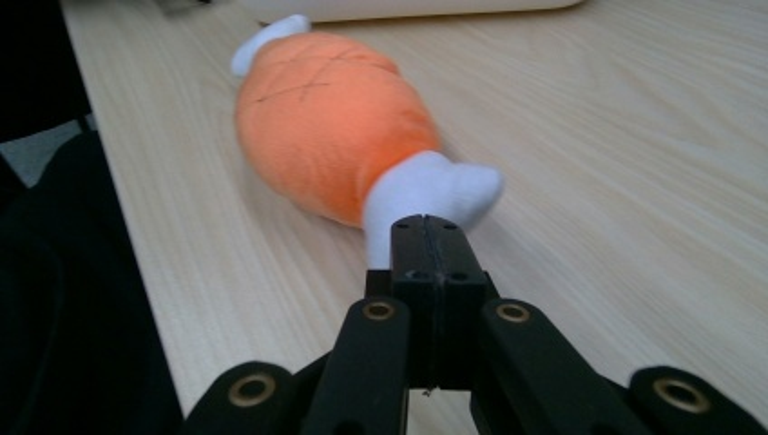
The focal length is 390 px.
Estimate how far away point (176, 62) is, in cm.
27.7
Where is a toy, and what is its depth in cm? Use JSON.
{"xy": [337, 135], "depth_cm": 13.8}
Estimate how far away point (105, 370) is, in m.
0.245
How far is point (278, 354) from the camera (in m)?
0.148
